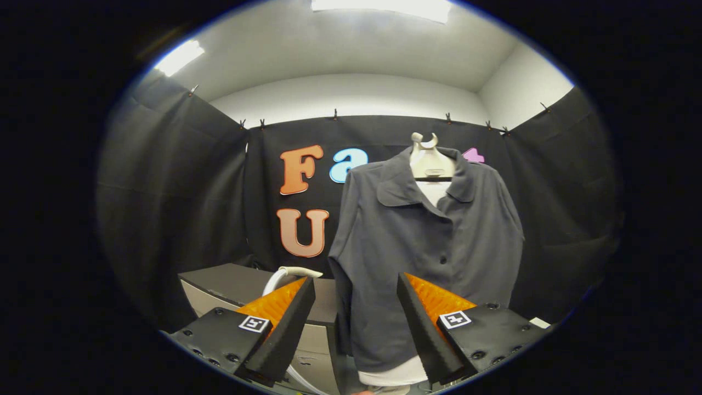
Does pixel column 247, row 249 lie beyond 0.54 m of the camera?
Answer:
yes
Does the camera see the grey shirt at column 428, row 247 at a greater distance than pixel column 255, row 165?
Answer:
no
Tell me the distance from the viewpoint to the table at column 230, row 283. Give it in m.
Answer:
I'd say 0.452 m.
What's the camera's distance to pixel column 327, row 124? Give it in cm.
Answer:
Approximately 114.2 cm.
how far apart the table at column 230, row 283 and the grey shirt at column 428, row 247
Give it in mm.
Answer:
roughly 636 mm
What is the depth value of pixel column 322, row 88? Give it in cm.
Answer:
Roughly 175.6 cm.
